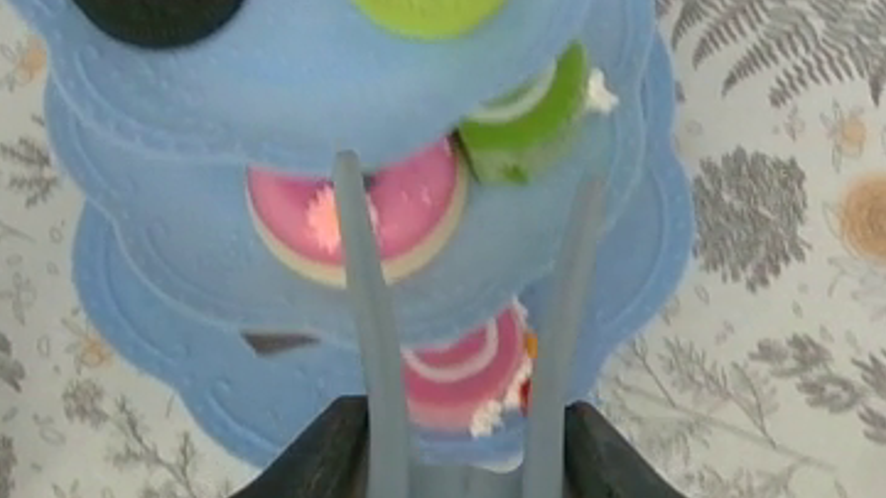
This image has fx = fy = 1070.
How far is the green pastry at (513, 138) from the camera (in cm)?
32.1
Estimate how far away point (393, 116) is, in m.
0.25
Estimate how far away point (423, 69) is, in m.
0.26
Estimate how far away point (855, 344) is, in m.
0.44
